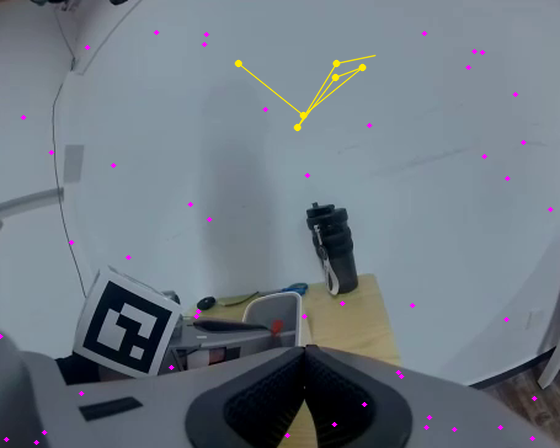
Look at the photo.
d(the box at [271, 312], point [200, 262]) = 37 cm
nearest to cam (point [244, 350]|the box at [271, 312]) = Point [244, 350]
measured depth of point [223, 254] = 53 cm
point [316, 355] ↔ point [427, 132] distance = 47 cm
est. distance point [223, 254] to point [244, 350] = 39 cm
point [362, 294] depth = 34 cm
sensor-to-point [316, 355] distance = 8 cm
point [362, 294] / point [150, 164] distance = 72 cm
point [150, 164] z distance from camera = 56 cm
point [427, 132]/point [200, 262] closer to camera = Point [427, 132]
